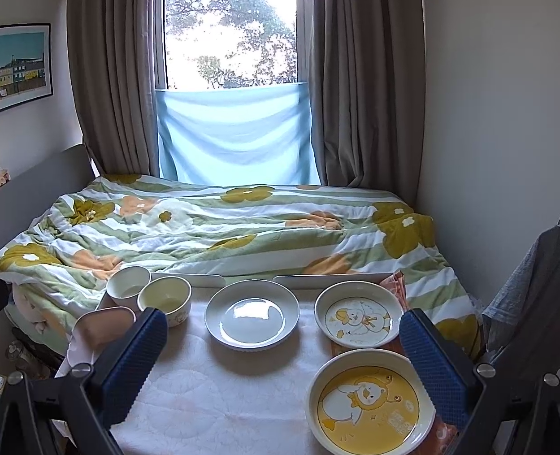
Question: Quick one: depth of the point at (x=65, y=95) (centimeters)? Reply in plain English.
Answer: Approximately 123.1 cm.

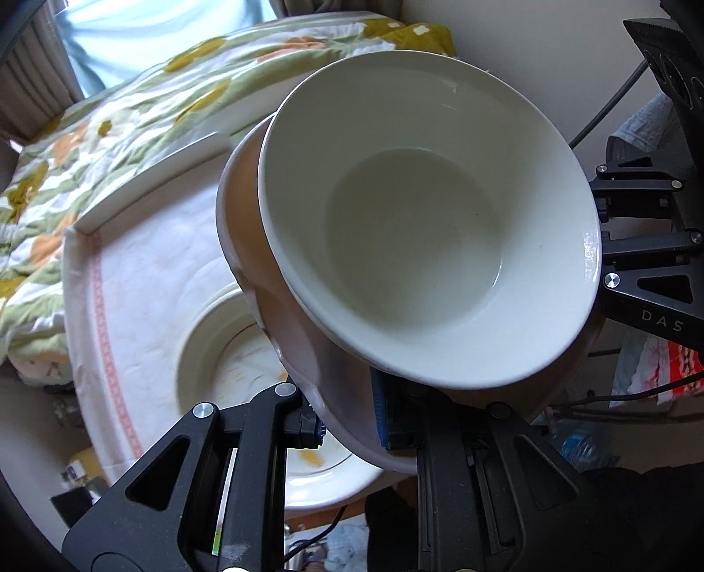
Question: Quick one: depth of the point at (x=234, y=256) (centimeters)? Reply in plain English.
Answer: Approximately 7.6 cm.

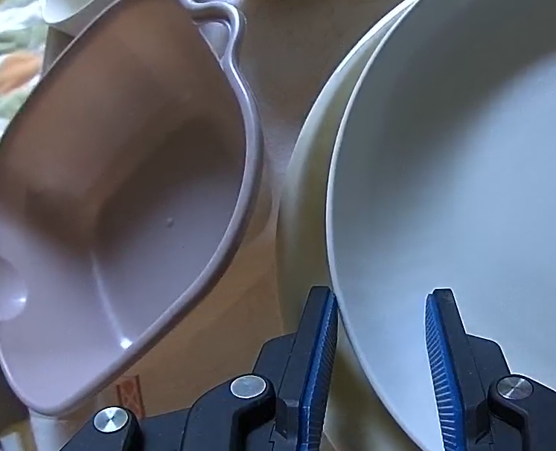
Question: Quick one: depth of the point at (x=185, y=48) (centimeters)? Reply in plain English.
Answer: Approximately 18.0 cm.

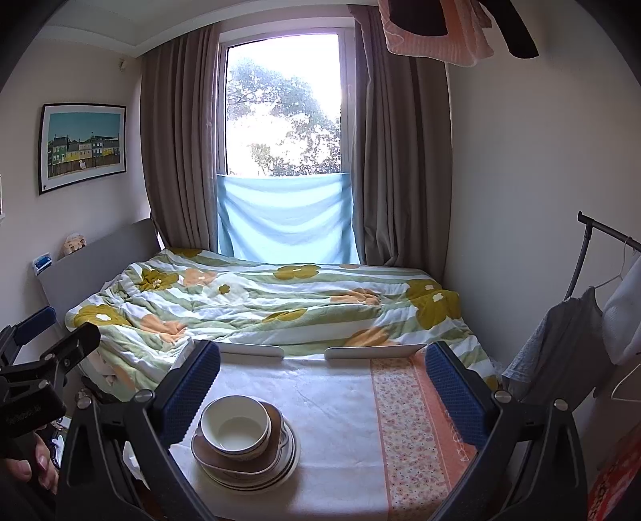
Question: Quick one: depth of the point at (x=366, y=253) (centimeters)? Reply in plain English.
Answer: Approximately 166.6 cm.

